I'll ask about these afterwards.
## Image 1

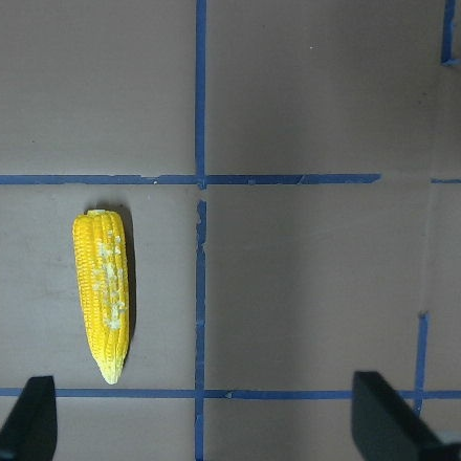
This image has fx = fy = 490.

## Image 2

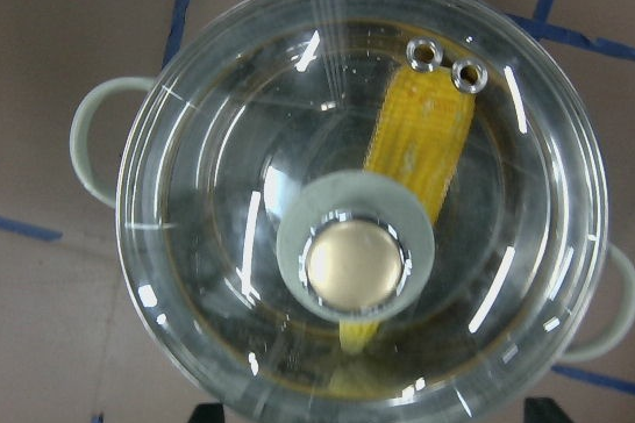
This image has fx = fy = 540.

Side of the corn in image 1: left.
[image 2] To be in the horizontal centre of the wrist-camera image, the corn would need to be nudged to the left.
